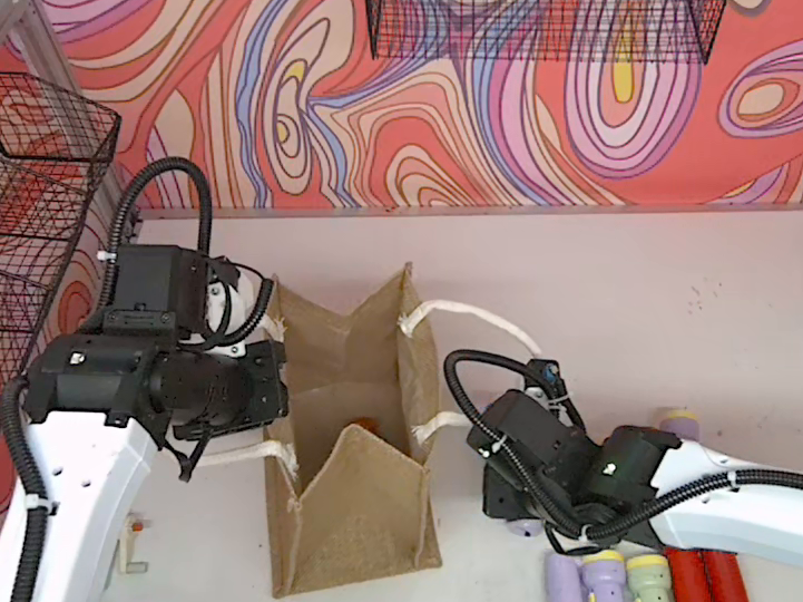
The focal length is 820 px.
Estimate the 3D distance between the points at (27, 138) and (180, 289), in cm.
56.2
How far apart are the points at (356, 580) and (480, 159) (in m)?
0.613
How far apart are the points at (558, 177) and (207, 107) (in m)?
0.511
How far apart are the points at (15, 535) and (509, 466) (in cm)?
33.2
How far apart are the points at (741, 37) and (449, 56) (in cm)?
37.3
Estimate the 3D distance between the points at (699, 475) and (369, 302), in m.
0.393
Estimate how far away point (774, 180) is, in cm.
123.9
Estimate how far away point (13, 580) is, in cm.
42.3
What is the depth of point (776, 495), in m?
0.528
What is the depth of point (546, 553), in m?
0.885
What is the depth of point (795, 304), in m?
1.127
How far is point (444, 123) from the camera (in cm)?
115.4
